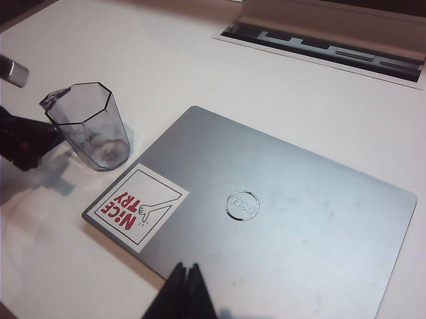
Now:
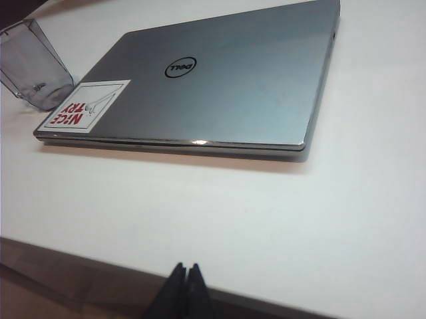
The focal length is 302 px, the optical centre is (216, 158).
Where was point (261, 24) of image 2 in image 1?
[333, 187]
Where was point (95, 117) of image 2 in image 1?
[148, 232]
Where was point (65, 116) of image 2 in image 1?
[117, 210]
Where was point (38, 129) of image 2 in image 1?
[88, 212]
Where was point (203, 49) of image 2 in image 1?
[269, 189]
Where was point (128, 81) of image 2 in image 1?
[187, 193]
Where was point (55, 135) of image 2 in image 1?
[104, 232]
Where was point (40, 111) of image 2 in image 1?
[88, 165]
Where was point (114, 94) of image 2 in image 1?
[170, 206]
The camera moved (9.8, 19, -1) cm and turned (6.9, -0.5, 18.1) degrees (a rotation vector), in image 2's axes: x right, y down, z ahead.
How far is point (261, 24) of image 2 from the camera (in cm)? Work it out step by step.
Match in image 1: (333, 187)
Lens distortion: small
With the camera's turn undone = (333, 187) rotated by (-6.9, 0.5, -18.1) degrees = (346, 185)
Parallax in y = 185 - 24 = 161 px
Pixels from centre = 185 - 158 = 27 px
Depth = (focal length × move down - pixels from centre × move ahead) / parallax = (302 × 19 - 27 × (-1)) / 161 = (5738 - (-27)) / 161 = 5765 / 161 = 35.8 cm
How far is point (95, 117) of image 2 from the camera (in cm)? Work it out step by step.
Match in image 1: (148, 232)
Lens distortion: small
With the camera's turn undone = (148, 232) rotated by (-6.9, 0.5, -18.1) degrees = (181, 289)
Parallax in y = 289 - 117 = 172 px
Pixels from centre = 289 - 158 = 131 px
Depth = (focal length × move down - pixels from centre × move ahead) / parallax = (302 × 19 - 131 × (-1)) / 172 = (5738 - (-131)) / 172 = 5869 / 172 = 34.1 cm
